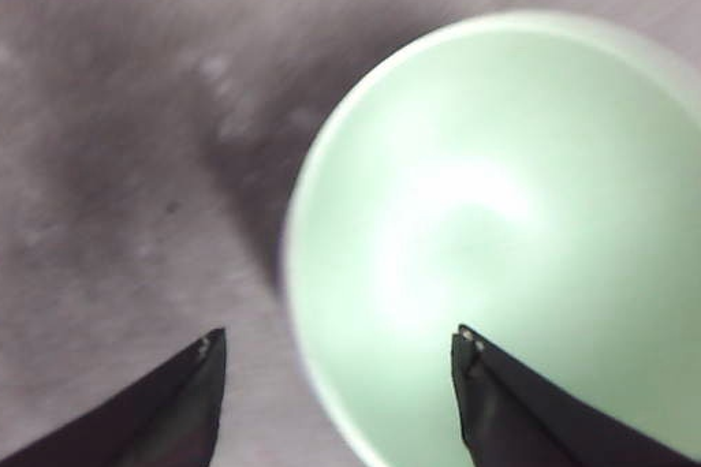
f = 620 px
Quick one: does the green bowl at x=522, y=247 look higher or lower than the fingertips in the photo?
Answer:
higher
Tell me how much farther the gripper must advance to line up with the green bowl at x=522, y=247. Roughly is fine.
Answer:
~14 cm
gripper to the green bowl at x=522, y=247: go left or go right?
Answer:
right
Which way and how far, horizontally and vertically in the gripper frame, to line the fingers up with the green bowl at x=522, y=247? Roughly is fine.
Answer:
8 cm to the right and 4 cm down
